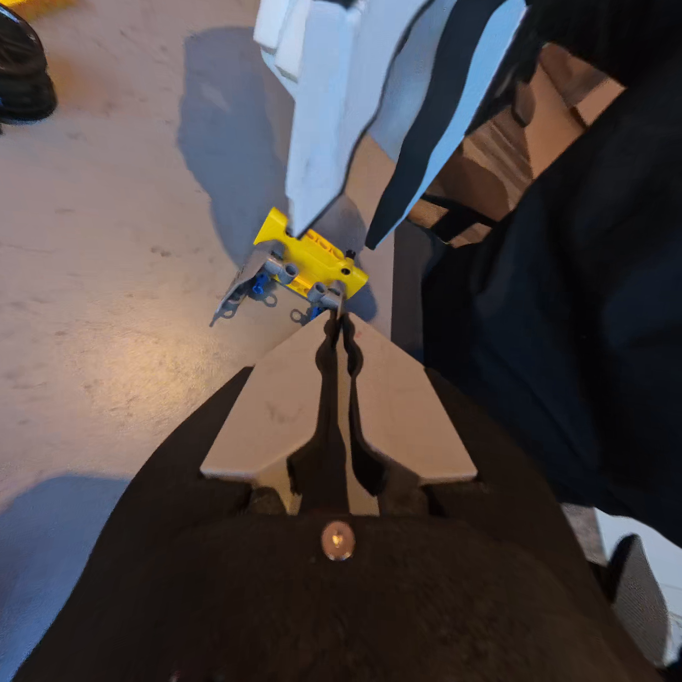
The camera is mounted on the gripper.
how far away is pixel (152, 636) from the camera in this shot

approximately 4.0 cm

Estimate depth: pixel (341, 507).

approximately 14.2 cm

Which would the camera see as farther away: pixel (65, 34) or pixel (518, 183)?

pixel (518, 183)

